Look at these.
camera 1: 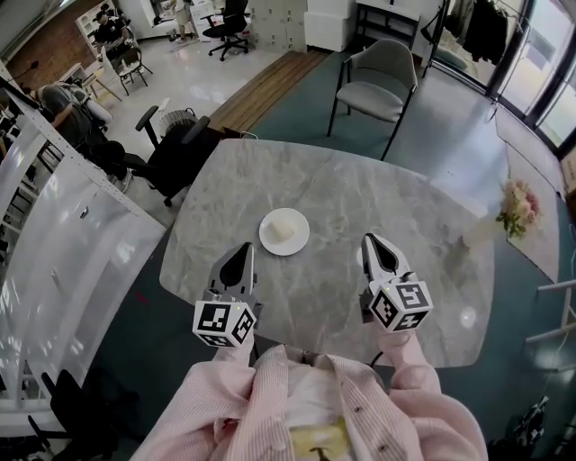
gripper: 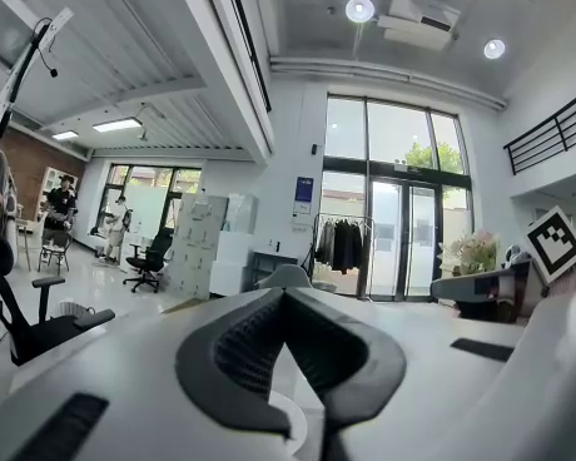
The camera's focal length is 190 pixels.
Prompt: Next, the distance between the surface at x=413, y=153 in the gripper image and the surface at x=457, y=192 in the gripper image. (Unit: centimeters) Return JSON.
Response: {"result_cm": 133}

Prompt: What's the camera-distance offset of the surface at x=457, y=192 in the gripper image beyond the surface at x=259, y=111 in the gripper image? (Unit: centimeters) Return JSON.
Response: {"result_cm": 116}

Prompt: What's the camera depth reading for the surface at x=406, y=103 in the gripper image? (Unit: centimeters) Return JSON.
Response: {"result_cm": 345}

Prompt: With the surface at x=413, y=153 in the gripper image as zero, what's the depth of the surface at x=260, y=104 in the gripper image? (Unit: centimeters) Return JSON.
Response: {"result_cm": -132}

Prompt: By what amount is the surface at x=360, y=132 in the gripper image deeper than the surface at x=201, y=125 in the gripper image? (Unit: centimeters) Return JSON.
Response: {"result_cm": 95}

